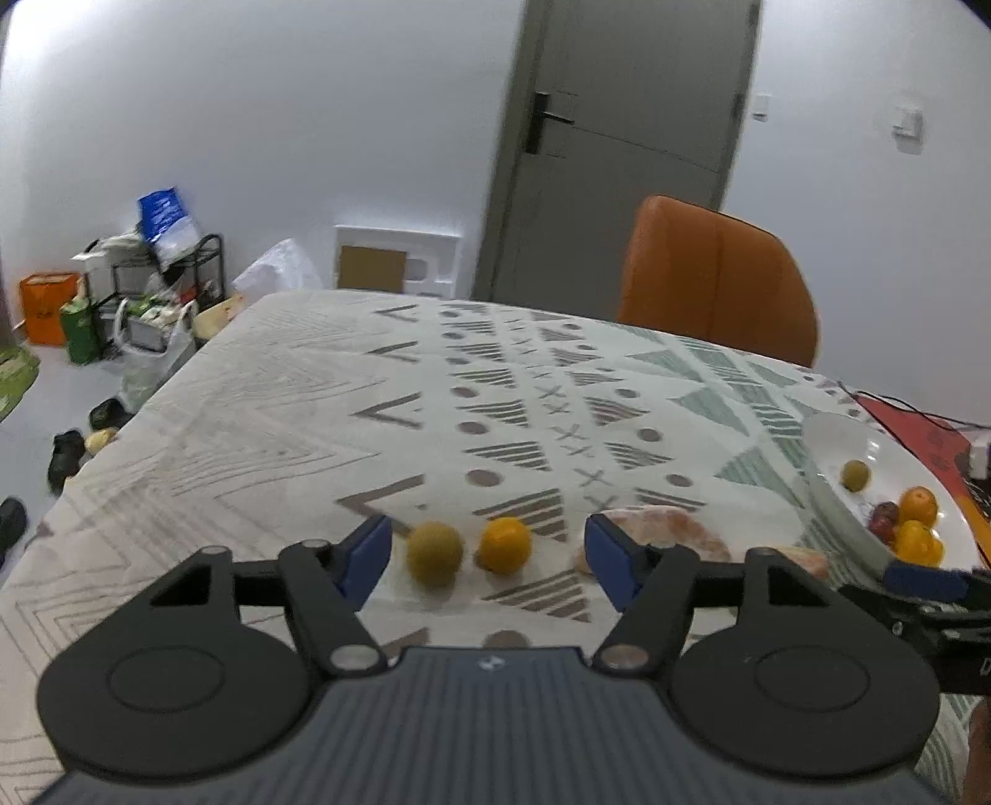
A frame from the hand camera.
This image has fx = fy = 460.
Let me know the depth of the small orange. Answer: Maybe 19.4 cm.
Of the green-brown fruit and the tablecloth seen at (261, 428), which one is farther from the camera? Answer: The tablecloth, it's more distant.
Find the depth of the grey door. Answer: Approximately 134.6 cm.
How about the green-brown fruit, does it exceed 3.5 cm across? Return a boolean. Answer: False
